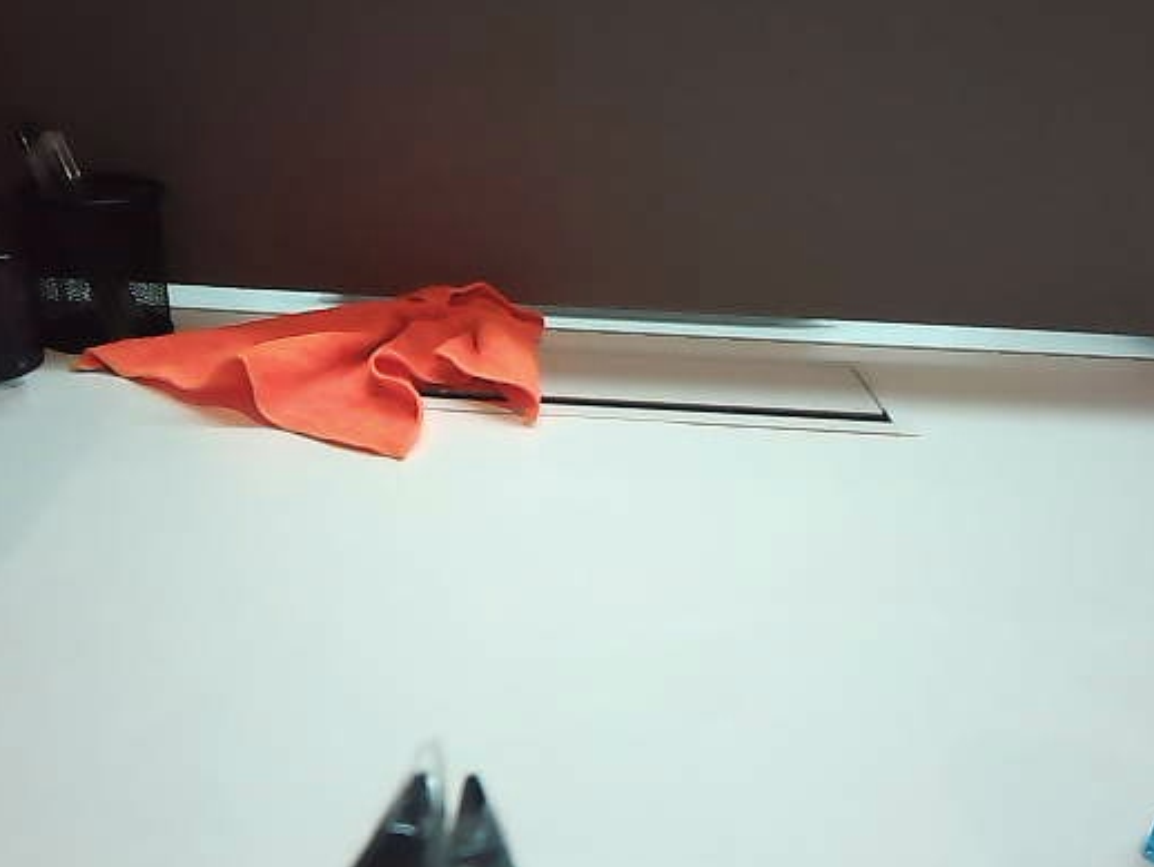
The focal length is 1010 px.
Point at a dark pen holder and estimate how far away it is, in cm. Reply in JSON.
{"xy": [92, 235], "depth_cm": 63.1}
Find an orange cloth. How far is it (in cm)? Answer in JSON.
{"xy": [339, 373], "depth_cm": 61.1}
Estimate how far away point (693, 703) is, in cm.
37.4
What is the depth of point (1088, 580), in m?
0.46
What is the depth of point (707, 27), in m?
0.63
